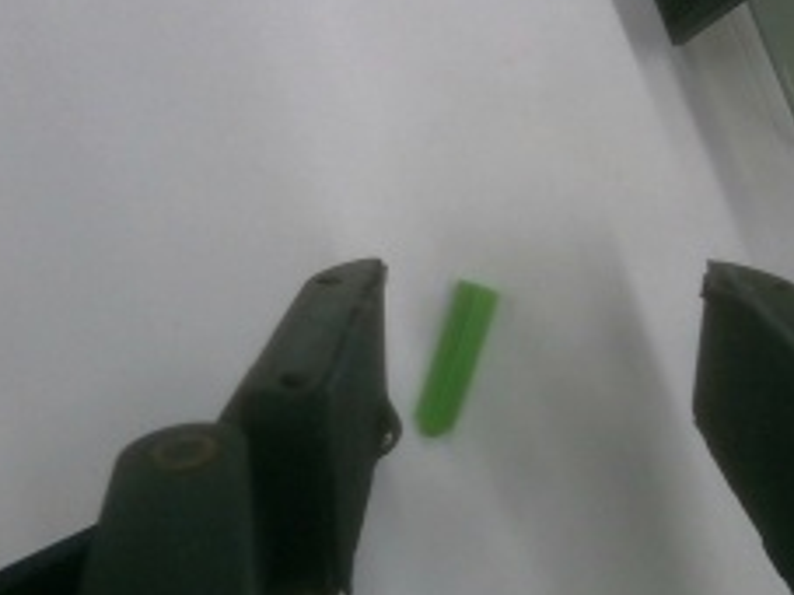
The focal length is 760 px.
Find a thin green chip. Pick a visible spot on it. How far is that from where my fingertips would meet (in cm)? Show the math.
Where the fingertips would meet: pixel (534, 310), depth ~ 11.2 cm
Thin green chip: pixel (473, 306), depth ~ 12.7 cm
Forward = object depth - fingertip depth = 12.7 - 11.2 = 1.5 cm
Right of the fingertips ~ -0.9 cm
Down from the fingertips ~ 0.0 cm
Total distance = sqrt(forward**2 + right**2 + down**2) = sqrt(1.5**2 + (-0.9)**2 + 0.0**2) = 1.7 cm
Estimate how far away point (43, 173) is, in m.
0.129
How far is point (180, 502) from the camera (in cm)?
6.2
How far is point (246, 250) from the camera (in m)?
0.128
